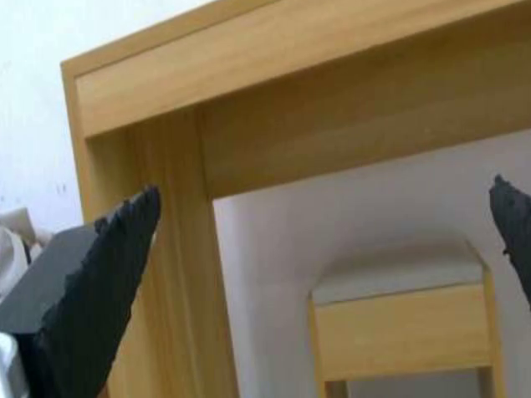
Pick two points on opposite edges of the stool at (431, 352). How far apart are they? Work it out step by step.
Physical span ≈ 33.2 cm
Edges: (313, 365), (501, 345)
Apparent span = √((501 - 313)² + (365 - 345)²) = 189 px
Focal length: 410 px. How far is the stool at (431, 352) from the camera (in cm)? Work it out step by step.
Depth = focal length · physical span / apparent span = 410 · 33.2 / 189 = 72.0 cm
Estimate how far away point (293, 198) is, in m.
1.063
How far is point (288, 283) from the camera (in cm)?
108.0
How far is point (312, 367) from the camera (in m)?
1.070
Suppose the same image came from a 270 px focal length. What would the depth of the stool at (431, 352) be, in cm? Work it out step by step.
Depth = focal length · physical span / apparent span = 270 · 33.2 / 189 = 47.4 cm
